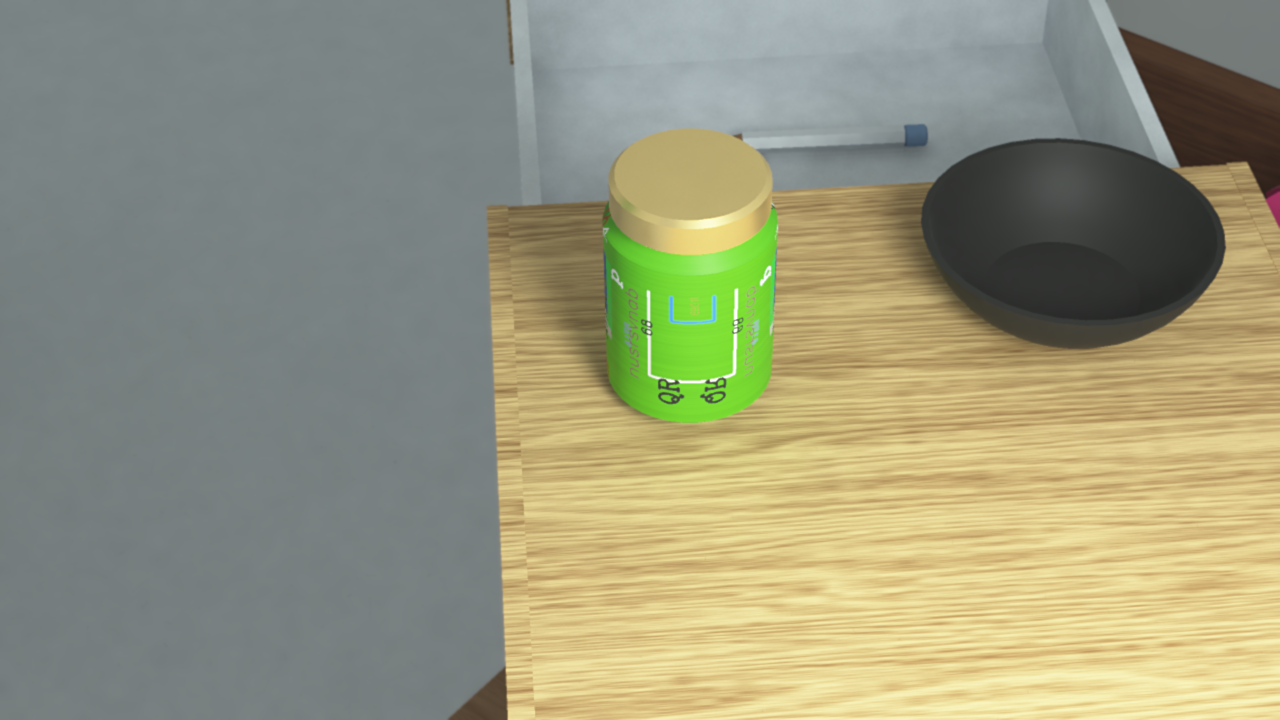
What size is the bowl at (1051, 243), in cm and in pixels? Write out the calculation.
True size ≈ 11.1 cm
Opposite edges: (926, 243), (1225, 243)
Size in the image = 1225 - 926 = 299 px
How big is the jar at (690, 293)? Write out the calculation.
True size ≈ 10.5 cm
Opposite edges: (690, 128), (690, 422)
Size in the image = 422 - 128 = 294 px
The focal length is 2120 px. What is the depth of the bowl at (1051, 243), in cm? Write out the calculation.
Distance = focal length * true size / size in the image = 2120 * 11.1 / 299 = 78.7 cm
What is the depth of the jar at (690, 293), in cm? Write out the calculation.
Distance = focal length * true size / size in the image = 2120 * 10.5 / 294 = 75.7 cm
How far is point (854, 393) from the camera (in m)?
0.779
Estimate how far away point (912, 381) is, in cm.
78.3
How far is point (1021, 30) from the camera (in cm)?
110.9
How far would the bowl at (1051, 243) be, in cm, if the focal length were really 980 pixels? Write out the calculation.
Distance = focal length * true size / size in the image = 980 * 11.1 / 299 = 36.4 cm
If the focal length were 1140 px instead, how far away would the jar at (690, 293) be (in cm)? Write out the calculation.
Distance = focal length * true size / size in the image = 1140 * 10.5 / 294 = 40.7 cm
